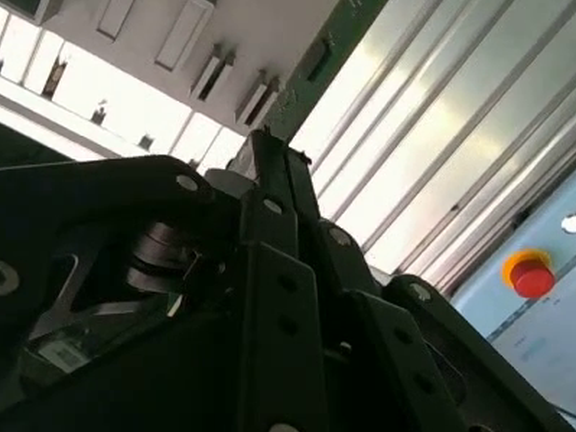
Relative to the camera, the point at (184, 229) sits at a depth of 10.9 centimeters.
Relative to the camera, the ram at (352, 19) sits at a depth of 17.3 centimeters.
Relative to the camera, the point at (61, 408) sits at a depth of 6.3 centimeters.
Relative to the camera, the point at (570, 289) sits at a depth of 47.7 centimeters.
